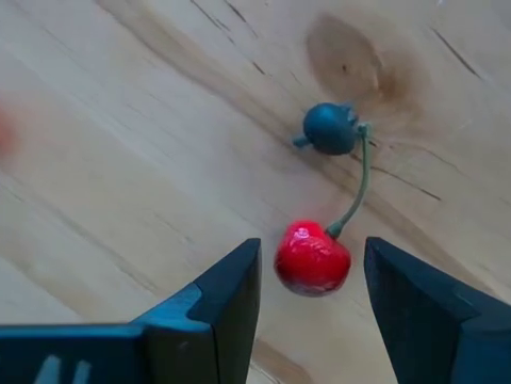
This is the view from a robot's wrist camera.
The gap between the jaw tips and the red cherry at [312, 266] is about 1 centimeter.
